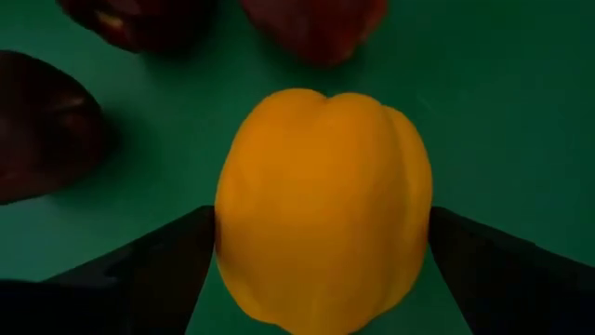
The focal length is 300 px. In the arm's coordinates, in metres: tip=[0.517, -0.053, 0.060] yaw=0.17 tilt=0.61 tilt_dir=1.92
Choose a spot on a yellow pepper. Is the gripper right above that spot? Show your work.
Yellow pepper: pixel (324, 209)
Going straight down, the gripper lands at: (327, 222)
Offset right in the picture ≈ 0.000 m
Offset up in the picture ≈ 0.001 m
Picture right, in the arm's axes = (cos(yaw), sin(yaw)) = (cos(0.17), sin(0.17)) = (0.986, 0.169)
Picture up, in the arm's axes = (-sin(yaw), cos(yaw)) = (-0.169, 0.986)
Move = offset right × picture right + offset up × picture up = 0.000 × (0.986, 0.169) + 0.001 × (-0.169, 0.986) = (0.000, 0.001) m
New position = tip + move = (0.517, -0.053) + (0.000, 0.001) = (0.517, -0.052) m
Length of the move = √(0.000² + 0.001²) = 0.001 m
Lined up (within 0.02 m)? 0.001 < 0.02, so yes
